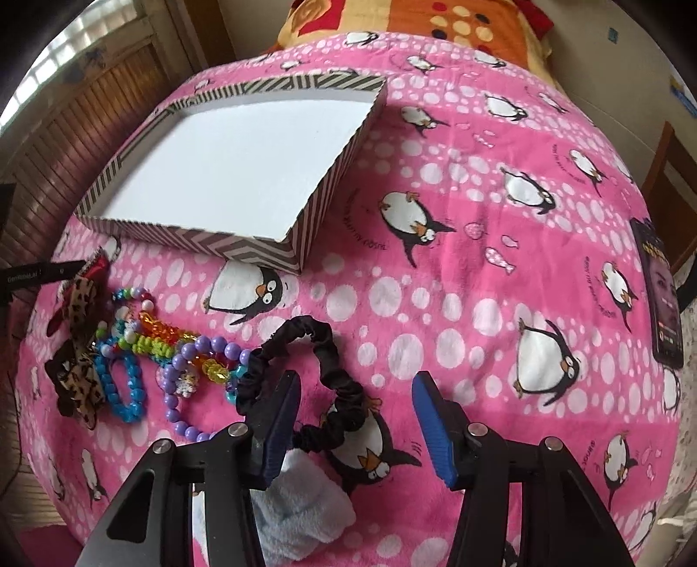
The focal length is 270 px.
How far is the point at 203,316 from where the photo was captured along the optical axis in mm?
153

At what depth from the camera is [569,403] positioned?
115 millimetres

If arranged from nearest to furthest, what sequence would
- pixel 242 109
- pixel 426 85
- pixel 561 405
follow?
pixel 561 405 → pixel 426 85 → pixel 242 109

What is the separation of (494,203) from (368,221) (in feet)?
0.322

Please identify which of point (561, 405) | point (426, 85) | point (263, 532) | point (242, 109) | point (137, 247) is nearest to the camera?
point (263, 532)

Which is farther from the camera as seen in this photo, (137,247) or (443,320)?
(137,247)

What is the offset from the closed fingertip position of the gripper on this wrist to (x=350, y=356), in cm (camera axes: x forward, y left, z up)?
(0.9, 0.1, 1.2)

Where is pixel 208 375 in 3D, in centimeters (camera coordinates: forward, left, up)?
(12.9, 7.8, -3.6)

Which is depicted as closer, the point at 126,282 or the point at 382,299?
the point at 382,299

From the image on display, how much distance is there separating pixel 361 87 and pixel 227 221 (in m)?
0.199

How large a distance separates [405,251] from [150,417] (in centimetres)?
19.8

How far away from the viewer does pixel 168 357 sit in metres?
0.134

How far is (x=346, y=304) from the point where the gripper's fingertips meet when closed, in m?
0.044

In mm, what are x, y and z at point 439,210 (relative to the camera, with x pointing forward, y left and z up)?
(169, -61, 67)

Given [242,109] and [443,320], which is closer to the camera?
[443,320]

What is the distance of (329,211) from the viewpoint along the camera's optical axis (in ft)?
0.570

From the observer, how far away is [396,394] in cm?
12.9

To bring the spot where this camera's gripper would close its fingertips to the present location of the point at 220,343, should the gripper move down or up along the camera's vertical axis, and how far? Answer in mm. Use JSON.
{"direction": "up", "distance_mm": 18}

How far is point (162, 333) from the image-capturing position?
0.444 feet

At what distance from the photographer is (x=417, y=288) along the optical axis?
0.490ft

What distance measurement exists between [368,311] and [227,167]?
0.189 metres

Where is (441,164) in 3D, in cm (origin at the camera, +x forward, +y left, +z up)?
(18.7, -7.3, 11.8)

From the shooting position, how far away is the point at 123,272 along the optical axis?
0.175 m

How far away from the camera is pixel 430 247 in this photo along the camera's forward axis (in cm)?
15.9

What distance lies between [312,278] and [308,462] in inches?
3.96

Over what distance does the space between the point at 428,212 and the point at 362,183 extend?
5.3cm

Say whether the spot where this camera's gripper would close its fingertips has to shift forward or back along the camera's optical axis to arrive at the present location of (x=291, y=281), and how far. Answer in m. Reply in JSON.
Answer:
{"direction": "forward", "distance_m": 0.027}
